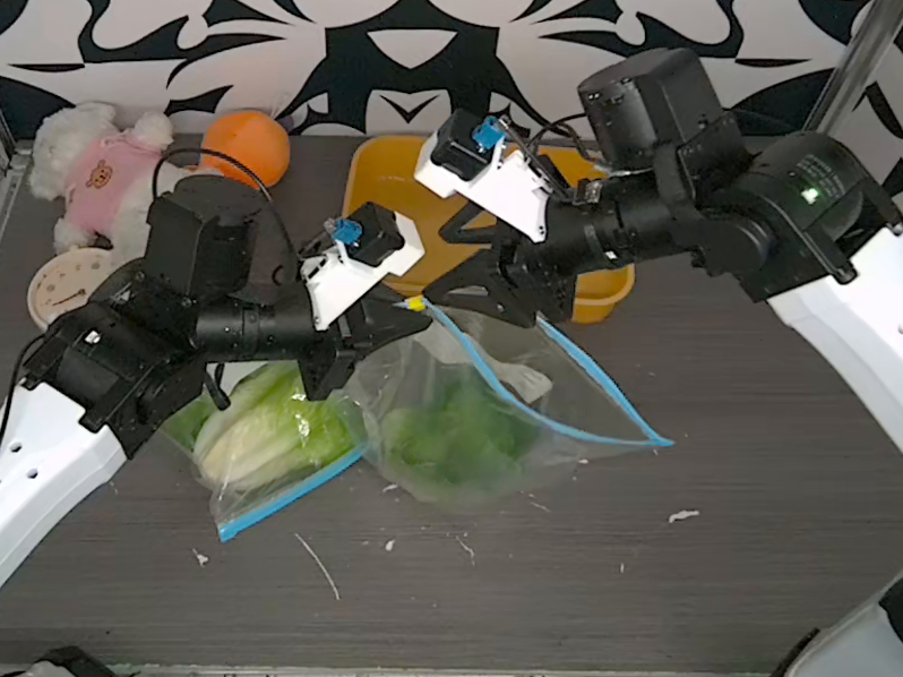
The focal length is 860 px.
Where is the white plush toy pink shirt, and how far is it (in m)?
(85, 157), 1.088 m
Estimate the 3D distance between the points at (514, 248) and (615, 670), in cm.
49.1
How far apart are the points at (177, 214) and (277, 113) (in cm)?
69.3
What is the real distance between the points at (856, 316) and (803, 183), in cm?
7.0
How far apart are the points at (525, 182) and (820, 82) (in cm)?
88.4
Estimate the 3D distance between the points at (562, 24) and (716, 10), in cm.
20.4
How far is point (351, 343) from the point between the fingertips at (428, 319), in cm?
10.3
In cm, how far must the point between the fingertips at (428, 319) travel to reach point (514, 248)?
12.9
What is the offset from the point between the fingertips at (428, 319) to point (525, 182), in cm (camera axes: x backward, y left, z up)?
12.3, -5.2, 9.8
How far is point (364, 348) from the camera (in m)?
0.575
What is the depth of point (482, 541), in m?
0.876
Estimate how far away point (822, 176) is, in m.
0.441
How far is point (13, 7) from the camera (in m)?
1.091
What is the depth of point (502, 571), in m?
0.863
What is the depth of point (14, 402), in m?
0.464
